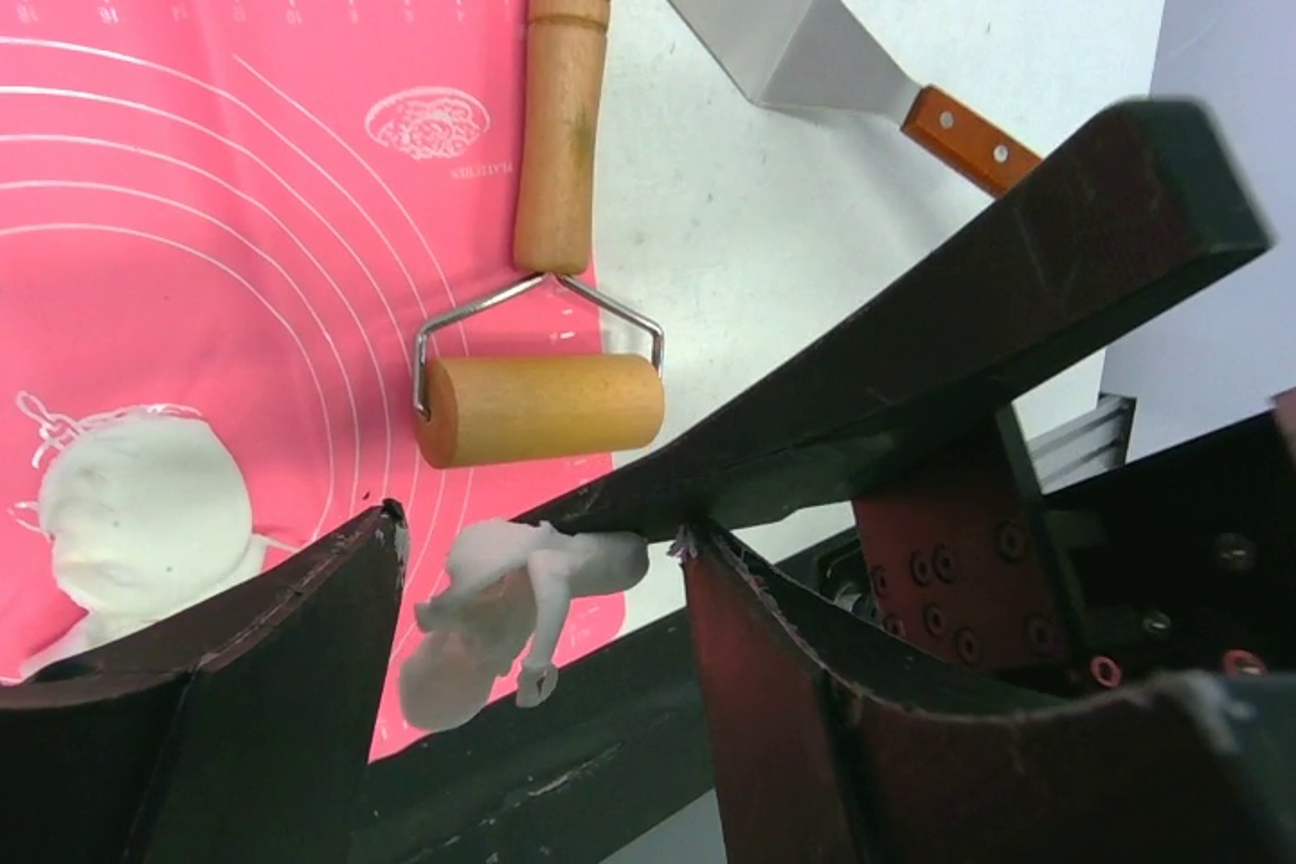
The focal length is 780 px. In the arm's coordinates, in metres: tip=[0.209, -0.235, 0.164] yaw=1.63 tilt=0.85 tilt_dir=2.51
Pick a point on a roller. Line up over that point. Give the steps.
Roller: pixel (506, 409)
Spot straight below the gripper: (541, 529)
Error right in the image ≈ 0.060 m (measured parallel to the ground, though from here the point appears left of the landing spot)
Error up in the image ≈ -0.006 m (measured parallel to the ground, though from here the point appears above the landing spot)
Image right, in the arm's axes = (cos(yaw), sin(yaw)) = (cos(1.63), sin(1.63)) = (-0.059, 0.998)
Image up, in the arm's axes = (-sin(yaw), cos(yaw)) = (-0.998, -0.059)
Move = error right · image right + error up · image up = 0.060 · (-0.059, 0.998) + (-0.006) · (-0.998, -0.059) = (0.002, 0.060) m
Goal = tip + move = (0.209, -0.235) + (0.002, 0.060) = (0.211, -0.175) m
Length of the move = √(0.002² + 0.060²) = 0.060 m
Already lined up (within 0.02 m)? 0.060 ≥ 0.02, so no
